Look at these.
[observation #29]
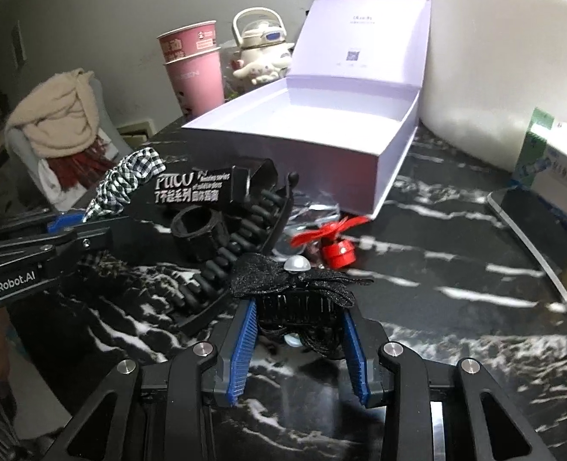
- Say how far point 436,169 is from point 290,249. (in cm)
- 19.1 centimetres
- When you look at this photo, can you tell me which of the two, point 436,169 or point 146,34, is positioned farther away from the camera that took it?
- point 146,34
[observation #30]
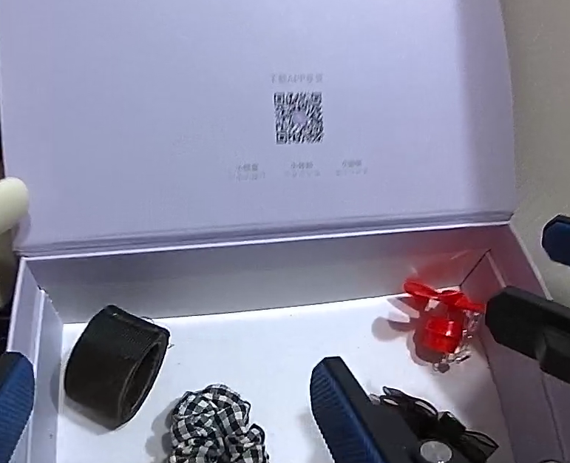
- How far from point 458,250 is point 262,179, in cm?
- 10.7 centimetres
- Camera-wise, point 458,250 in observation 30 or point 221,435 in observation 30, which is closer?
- point 221,435 in observation 30
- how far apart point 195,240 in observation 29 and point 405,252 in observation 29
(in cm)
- 15.3 centimetres
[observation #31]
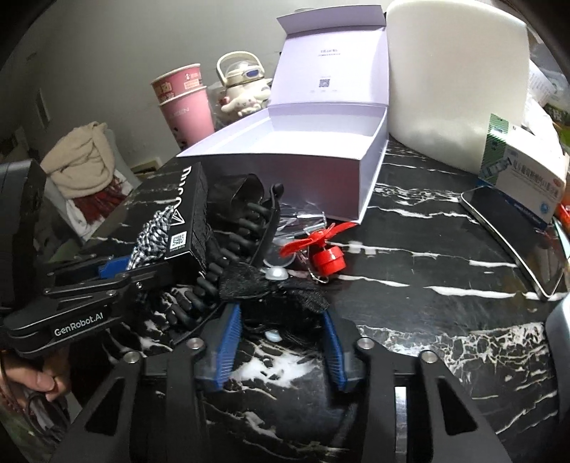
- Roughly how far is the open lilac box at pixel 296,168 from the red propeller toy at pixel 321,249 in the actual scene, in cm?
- 7.2 centimetres
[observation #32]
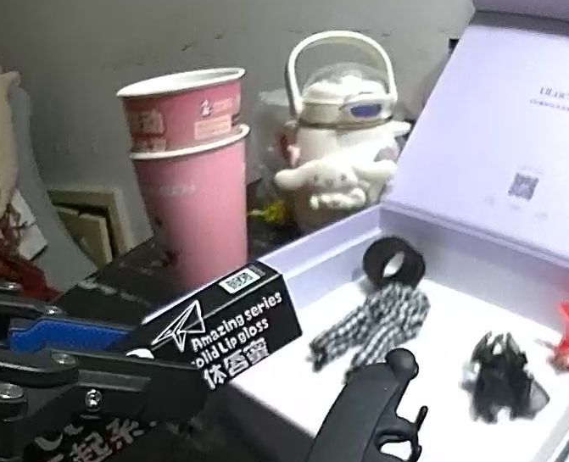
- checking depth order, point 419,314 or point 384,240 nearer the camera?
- point 419,314
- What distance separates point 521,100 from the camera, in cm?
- 38.3 centimetres
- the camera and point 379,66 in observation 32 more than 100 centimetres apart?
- nope
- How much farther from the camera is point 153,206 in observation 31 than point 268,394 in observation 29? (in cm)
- 16.5 centimetres
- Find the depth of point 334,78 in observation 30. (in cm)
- 16.9 centimetres
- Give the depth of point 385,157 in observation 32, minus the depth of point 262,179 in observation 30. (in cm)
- 26.1 centimetres
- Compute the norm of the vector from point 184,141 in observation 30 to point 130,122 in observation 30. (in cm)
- 2.1 centimetres
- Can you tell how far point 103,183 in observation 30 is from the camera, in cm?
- 15.4 centimetres
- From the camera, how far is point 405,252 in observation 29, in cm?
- 17.7 centimetres
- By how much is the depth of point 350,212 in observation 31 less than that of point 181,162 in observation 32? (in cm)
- 16.6 centimetres
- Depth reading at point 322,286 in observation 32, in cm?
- 39.6 centimetres
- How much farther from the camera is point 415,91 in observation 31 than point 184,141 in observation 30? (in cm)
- 5.2 centimetres
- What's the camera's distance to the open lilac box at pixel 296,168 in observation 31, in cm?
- 17.0 centimetres
